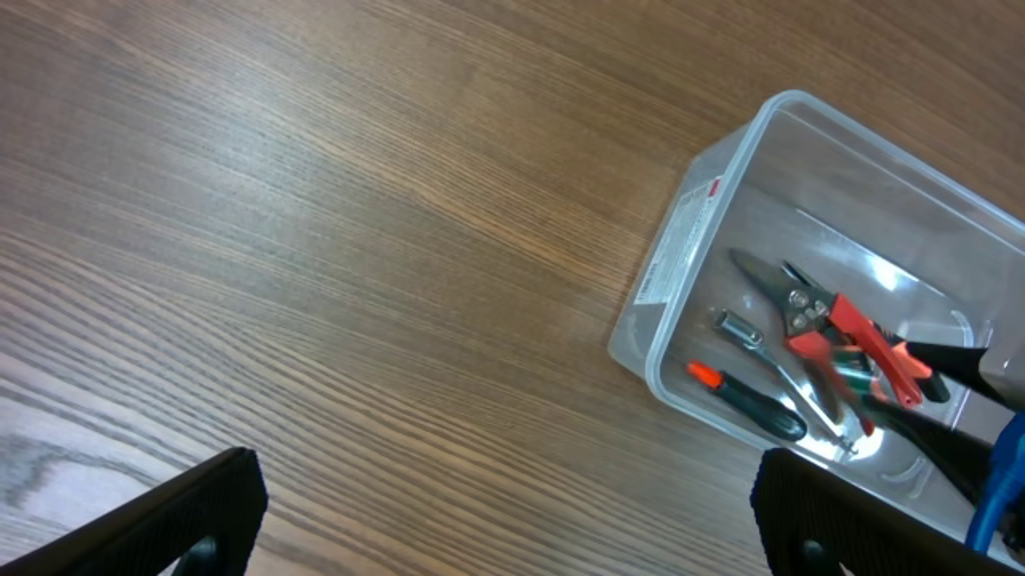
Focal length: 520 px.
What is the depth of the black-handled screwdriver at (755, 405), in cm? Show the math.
Real span: about 9.9 cm
Opposite edges: (687, 364), (805, 436)
Apparent span = sqrt((805 - 687)^2 + (436 - 364)^2) = 138 px
Depth = focal length * real span / apparent span = 520 * 9.9 / 138 = 37.3 cm
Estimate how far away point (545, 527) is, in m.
0.359
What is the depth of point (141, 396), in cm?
31.7
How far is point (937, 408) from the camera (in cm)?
40.7
